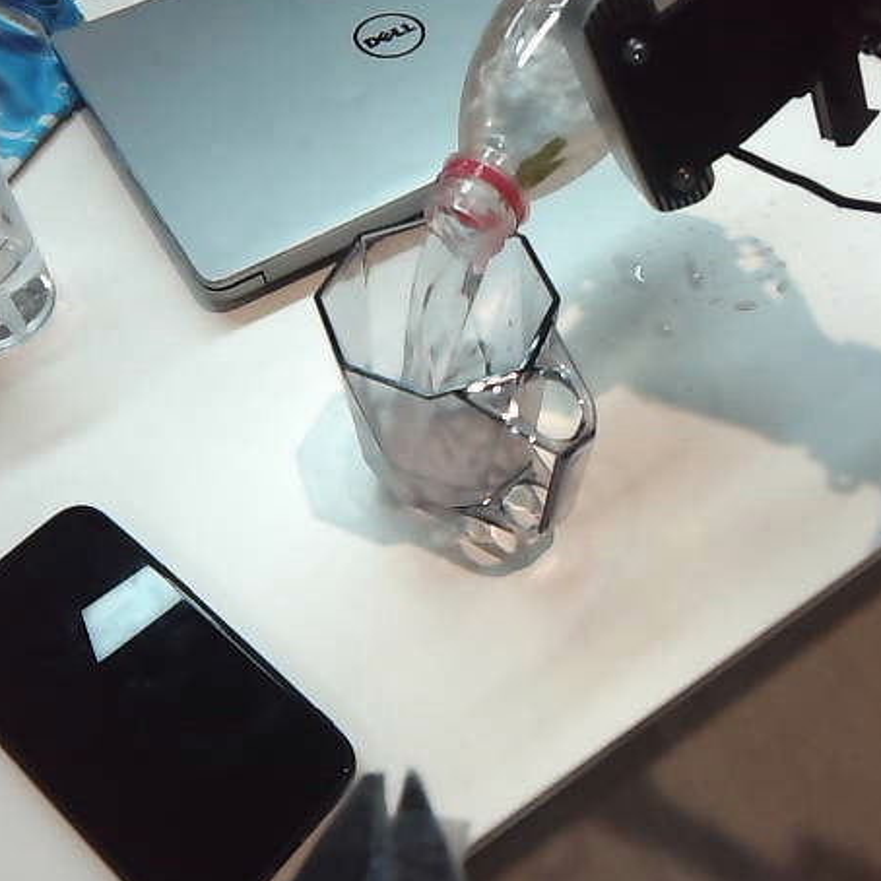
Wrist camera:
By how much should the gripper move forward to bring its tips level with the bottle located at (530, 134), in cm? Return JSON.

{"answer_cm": 24}

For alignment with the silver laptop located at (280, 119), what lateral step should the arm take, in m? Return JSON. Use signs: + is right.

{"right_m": -0.10}

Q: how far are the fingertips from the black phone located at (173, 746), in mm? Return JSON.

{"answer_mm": 246}

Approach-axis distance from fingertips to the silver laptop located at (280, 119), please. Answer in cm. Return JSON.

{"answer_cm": 43}

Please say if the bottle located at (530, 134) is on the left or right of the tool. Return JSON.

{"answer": "right"}

